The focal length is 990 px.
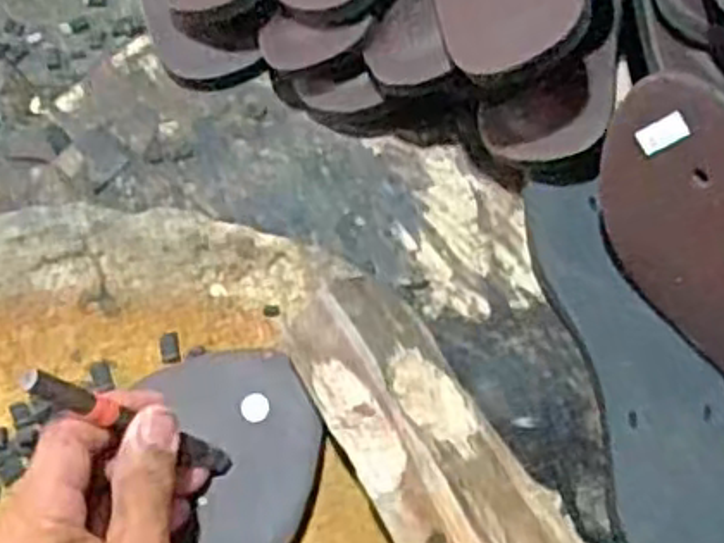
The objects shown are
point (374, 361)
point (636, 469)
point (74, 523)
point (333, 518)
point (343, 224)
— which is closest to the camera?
point (74, 523)

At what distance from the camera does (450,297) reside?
544 millimetres

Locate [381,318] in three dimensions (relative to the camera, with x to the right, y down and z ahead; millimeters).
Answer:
(8, 20, 419)

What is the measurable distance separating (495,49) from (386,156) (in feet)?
0.34

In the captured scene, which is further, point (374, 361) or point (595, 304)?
point (595, 304)

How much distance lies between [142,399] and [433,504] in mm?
122

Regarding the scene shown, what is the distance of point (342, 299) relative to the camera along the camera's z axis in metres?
0.41

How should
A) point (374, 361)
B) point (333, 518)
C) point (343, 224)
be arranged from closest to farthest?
point (374, 361)
point (333, 518)
point (343, 224)

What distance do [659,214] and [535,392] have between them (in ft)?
0.37

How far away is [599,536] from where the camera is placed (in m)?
0.51

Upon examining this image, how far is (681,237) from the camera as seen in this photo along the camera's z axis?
49.7 cm

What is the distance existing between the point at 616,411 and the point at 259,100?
0.27m

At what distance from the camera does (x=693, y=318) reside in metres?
0.51

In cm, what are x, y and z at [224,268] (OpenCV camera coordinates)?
(-6.5, -0.2, 47.2)

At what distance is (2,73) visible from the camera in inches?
23.63

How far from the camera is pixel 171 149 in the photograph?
57.2 centimetres

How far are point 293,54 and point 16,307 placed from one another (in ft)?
0.68

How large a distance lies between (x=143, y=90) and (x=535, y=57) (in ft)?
0.77

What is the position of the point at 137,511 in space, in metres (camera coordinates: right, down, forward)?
(-0.083, 0.088, 0.365)

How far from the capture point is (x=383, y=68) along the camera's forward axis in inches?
21.12

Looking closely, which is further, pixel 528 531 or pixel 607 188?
pixel 607 188

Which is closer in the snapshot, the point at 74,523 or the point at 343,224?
the point at 74,523

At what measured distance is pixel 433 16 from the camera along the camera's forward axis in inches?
20.50
